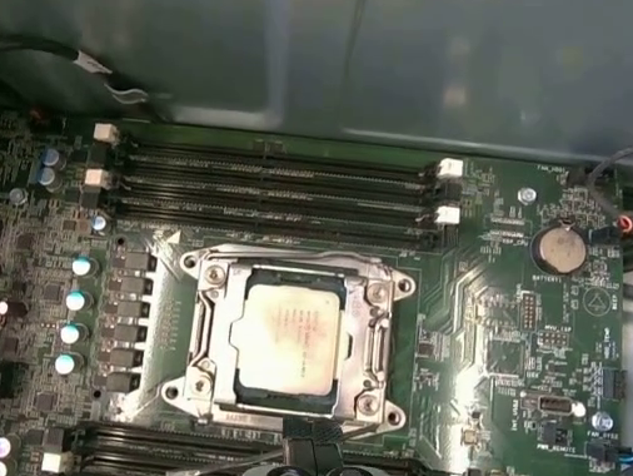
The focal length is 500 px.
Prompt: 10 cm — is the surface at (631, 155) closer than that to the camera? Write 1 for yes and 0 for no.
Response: 0

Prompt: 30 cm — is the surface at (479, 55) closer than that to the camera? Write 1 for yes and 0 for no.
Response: 1

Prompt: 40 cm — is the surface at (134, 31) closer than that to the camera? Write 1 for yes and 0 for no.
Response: 1

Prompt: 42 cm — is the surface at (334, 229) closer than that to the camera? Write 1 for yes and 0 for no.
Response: 1

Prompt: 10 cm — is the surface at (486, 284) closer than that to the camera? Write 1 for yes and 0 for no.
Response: 0

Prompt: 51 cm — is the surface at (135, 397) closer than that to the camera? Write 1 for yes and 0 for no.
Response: 1

